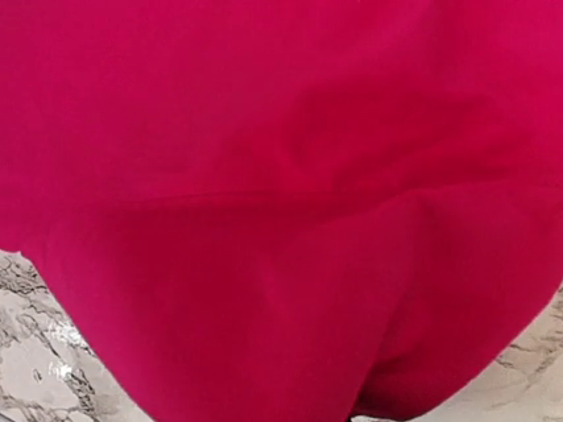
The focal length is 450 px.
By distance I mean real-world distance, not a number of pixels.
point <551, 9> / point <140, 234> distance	196 mm
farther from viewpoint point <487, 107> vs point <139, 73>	Point <139, 73>
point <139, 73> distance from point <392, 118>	115 mm
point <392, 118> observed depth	164 mm
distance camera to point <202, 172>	185 mm
